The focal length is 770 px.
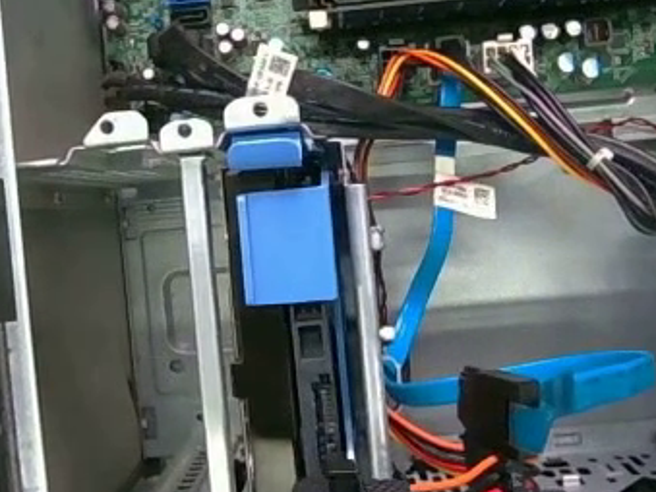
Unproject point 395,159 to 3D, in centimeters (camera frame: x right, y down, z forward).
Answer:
(2.9, -3.7, 33.2)

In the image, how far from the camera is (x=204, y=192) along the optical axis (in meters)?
0.18

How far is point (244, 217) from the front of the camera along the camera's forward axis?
0.17m

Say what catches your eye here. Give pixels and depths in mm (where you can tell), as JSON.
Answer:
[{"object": "disk", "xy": [273, 243], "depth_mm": 177}, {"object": "grey drive cage", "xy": [188, 328]}, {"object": "blue data cable", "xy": [538, 372]}]

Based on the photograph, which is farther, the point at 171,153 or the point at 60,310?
the point at 60,310

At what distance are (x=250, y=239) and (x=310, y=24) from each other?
16.3 cm

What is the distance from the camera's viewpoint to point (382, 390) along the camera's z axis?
190mm

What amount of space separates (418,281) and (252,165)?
10.9 cm

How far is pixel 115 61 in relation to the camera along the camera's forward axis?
30.9 cm

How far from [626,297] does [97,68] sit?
9.41 inches

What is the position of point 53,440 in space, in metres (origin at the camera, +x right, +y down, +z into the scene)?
(-0.080, 0.057, 0.222)

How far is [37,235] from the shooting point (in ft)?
0.76

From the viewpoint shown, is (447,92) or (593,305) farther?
(593,305)

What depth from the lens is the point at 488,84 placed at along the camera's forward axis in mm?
263

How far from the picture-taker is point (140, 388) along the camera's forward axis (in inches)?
13.15

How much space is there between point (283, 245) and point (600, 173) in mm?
129

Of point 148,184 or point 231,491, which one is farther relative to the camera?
point 148,184

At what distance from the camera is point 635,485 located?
0.29 m
